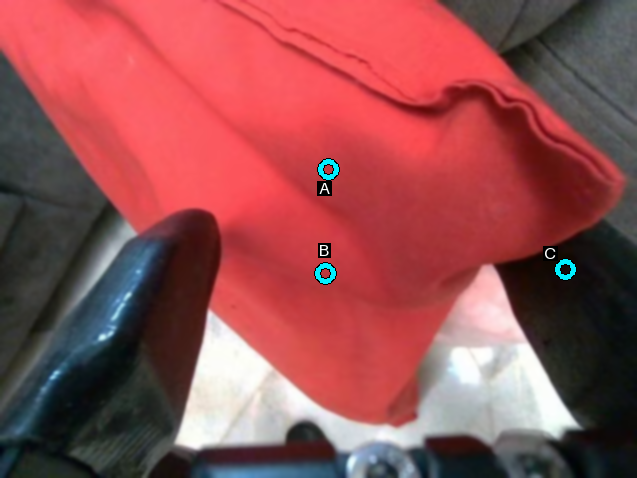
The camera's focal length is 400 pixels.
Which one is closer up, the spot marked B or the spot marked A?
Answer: The spot marked A.
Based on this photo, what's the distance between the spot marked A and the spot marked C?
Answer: 1.8 inches.
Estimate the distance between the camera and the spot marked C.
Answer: 2.6 inches.
